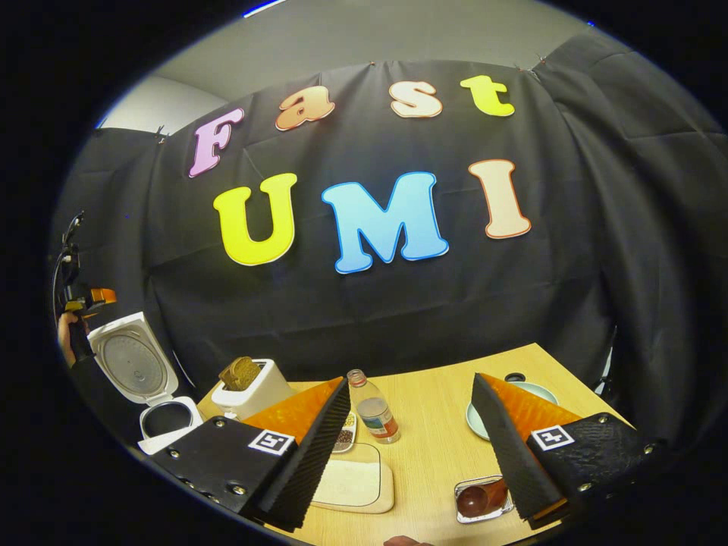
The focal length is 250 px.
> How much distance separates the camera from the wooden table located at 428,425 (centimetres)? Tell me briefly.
Looks like 42.0 cm.
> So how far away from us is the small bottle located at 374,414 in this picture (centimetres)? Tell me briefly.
It's 36.7 cm away.
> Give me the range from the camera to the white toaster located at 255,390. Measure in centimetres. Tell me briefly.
45.4 cm from the camera.
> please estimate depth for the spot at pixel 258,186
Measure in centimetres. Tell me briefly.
71.8 cm.
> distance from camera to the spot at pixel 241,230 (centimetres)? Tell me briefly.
Somewhere near 73.1 cm.
